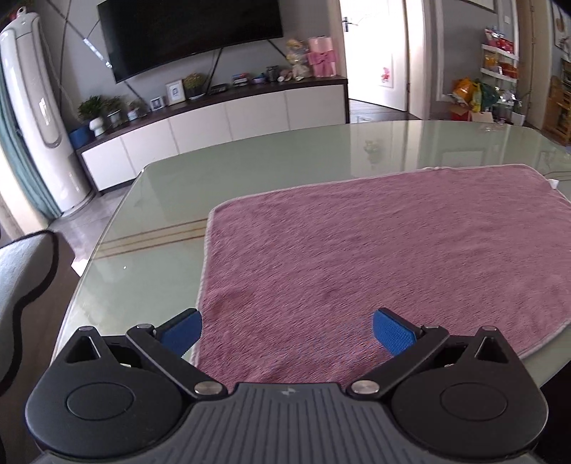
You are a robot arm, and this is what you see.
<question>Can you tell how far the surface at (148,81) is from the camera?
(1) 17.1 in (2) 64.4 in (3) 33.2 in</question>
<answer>(2) 64.4 in</answer>
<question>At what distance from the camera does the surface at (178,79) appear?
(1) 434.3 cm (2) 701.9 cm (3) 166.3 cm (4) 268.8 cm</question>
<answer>(3) 166.3 cm</answer>
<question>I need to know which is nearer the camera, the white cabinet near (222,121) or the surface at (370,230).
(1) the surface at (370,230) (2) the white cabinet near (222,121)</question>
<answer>(1) the surface at (370,230)</answer>
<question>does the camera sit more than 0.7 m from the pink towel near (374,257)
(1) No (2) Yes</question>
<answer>(1) No</answer>
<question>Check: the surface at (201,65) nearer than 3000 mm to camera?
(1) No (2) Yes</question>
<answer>(2) Yes</answer>
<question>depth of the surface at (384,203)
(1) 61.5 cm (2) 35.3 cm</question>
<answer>(2) 35.3 cm</answer>
